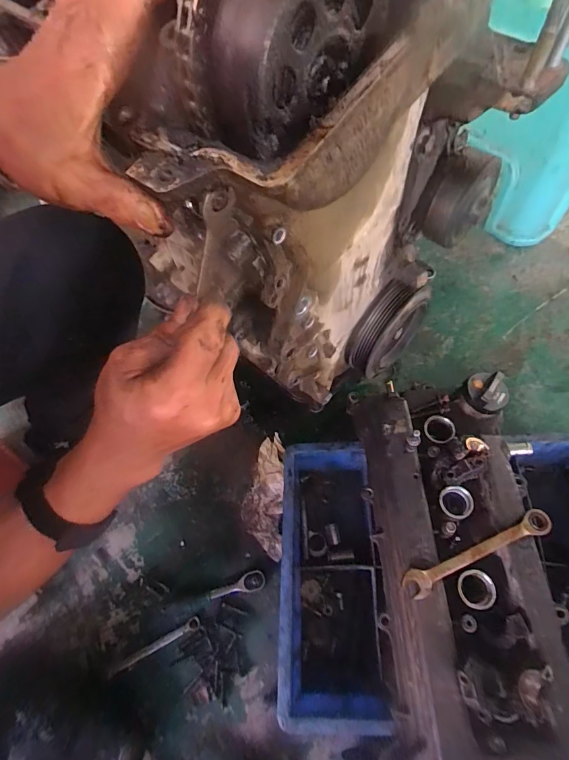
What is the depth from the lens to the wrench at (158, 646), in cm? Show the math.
Opposite edges: (108, 676), (200, 620)
Actual size parallel to the image plane ≈ 14.9 cm
Size in the image = sqrt((200 - 108)^2 + (676 - 620)^2) = 108 px
Focal length ≈ 390 px
Distance = focal length * actual size / size in the image = 390 * 14.9 / 108 = 53.8 cm
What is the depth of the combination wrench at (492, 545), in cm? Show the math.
Opposite edges: (407, 590), (547, 515)
Actual size parallel to the image plane ≈ 16.2 cm
Size in the image = sqrt((547 - 407)^2 + (590 - 515)^2) = 159 px
Distance = focal length * actual size / size in the image = 390 * 16.2 / 159 = 39.7 cm
